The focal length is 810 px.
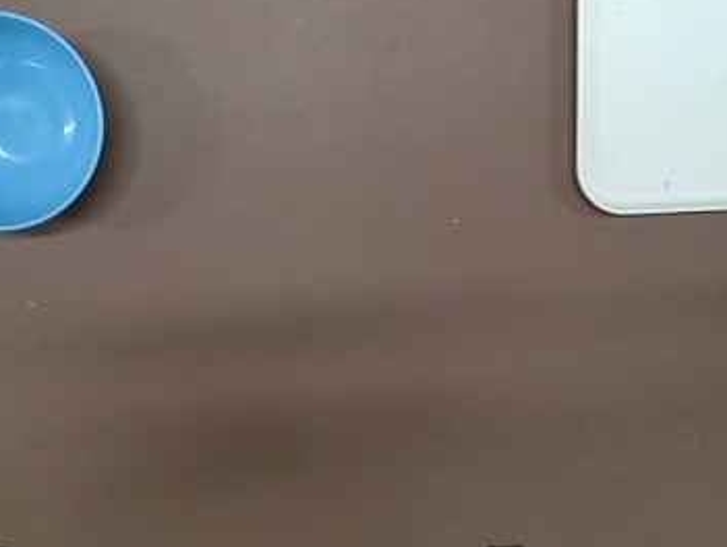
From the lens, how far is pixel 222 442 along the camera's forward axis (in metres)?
0.570

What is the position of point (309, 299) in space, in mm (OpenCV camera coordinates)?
(-38, 18, 561)

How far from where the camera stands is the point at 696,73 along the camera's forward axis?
1.842 ft

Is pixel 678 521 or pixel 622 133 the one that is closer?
pixel 622 133

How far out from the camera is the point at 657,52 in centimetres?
55.7

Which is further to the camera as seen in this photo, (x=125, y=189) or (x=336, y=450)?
(x=336, y=450)

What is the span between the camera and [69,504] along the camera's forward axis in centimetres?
56.6

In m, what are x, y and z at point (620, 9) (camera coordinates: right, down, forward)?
(0.172, -0.178, 0.551)

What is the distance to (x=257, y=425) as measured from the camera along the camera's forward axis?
1.871 ft

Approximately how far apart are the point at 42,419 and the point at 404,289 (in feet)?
0.896

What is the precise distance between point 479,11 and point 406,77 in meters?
0.065

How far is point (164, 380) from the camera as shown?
0.559 meters

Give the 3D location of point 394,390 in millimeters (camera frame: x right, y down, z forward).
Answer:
(21, 83, 576)

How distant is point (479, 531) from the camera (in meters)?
0.597

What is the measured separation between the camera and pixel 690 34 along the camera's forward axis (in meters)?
0.557

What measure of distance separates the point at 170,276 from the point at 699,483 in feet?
1.350

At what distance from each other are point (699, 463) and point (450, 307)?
21.9cm

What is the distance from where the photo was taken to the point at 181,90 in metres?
0.531

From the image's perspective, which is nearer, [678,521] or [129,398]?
[129,398]

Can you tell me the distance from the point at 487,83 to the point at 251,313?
0.741ft

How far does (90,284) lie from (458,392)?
0.887 ft
